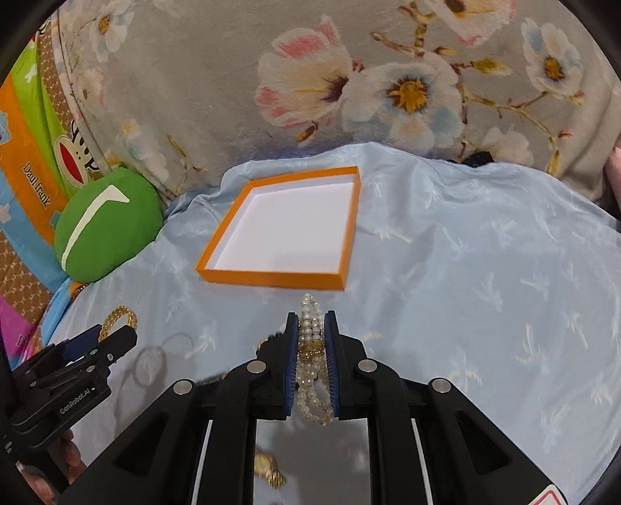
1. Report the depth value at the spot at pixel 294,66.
28.7 cm.
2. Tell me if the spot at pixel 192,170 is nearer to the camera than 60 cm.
Yep.
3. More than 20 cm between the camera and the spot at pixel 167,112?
Yep.
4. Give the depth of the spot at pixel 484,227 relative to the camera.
26.6 cm.
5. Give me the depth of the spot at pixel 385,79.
28.4 cm.
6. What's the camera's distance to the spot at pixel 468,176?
32.2 cm.
